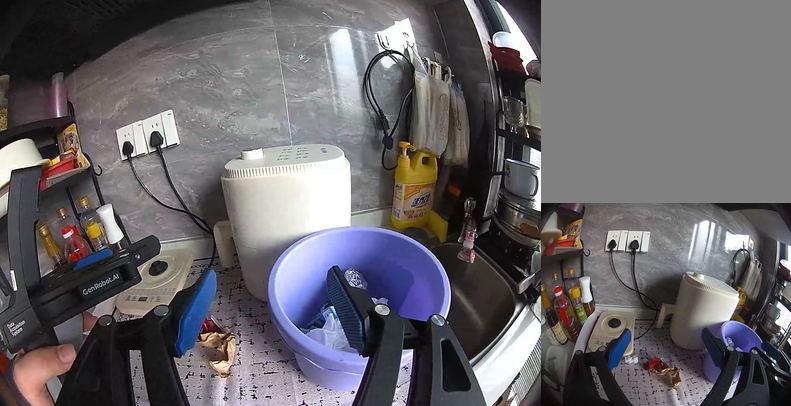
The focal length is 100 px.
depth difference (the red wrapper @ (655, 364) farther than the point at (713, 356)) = 7 inches
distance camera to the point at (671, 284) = 17 inches
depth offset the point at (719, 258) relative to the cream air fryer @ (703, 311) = 6 inches
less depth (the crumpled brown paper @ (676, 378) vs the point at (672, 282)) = The crumpled brown paper @ (676, 378)
